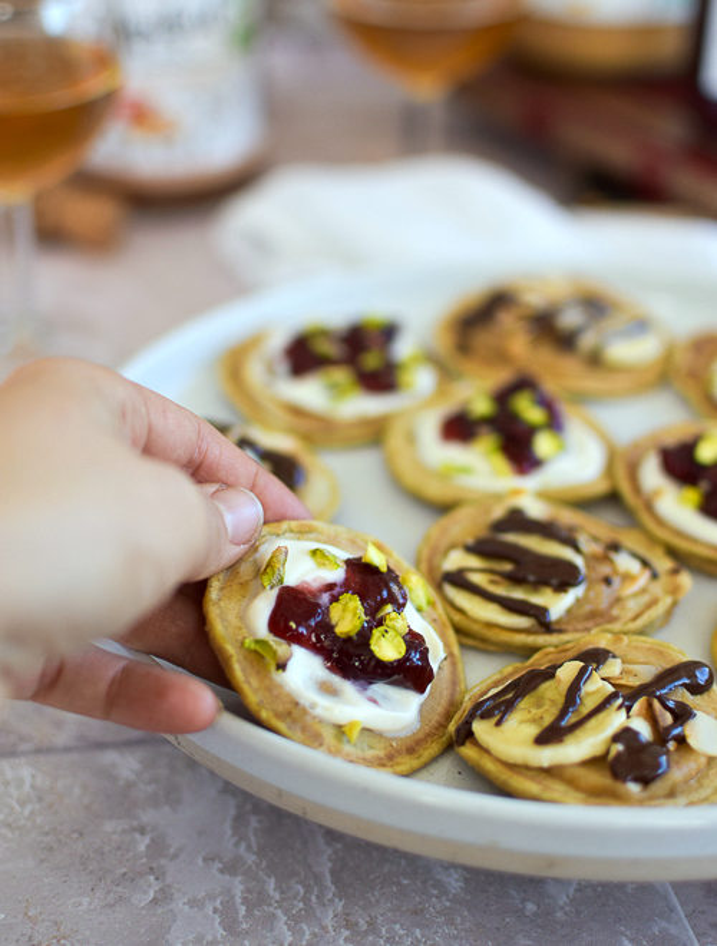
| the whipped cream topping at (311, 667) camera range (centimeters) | 35 |
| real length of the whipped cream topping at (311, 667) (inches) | 2 |
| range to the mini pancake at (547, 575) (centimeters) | 41 |
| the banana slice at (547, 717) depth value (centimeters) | 35 |
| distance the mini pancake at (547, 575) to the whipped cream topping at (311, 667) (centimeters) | 8 |
